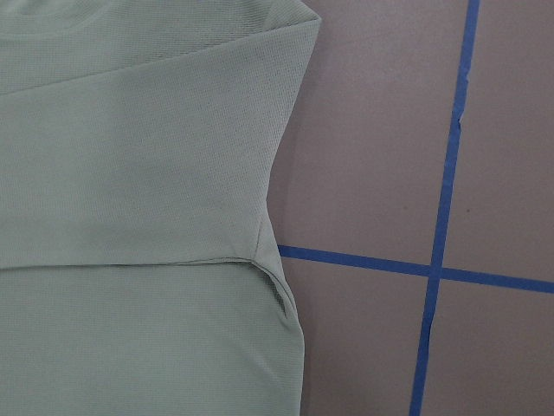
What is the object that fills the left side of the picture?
It is a piece of greyish-green fabric with folds in it.
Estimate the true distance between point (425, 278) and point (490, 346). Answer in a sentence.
Taking depth into account, point (425, 278) and point (490, 346) are 8 cm apart.
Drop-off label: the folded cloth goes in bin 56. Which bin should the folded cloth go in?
The folded cloth should go in bin 56.
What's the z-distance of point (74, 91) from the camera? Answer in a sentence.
Point (74, 91) is at a depth of 35 cm.
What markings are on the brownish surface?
Crossing blue lines
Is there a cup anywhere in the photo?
No, there isn't.
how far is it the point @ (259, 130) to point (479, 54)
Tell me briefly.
Straight-line distance, the point @ (259, 130) to point (479, 54): 21 cm.
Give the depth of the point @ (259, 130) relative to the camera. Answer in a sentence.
Measured from the camera, the point @ (259, 130) is 35 cm away.
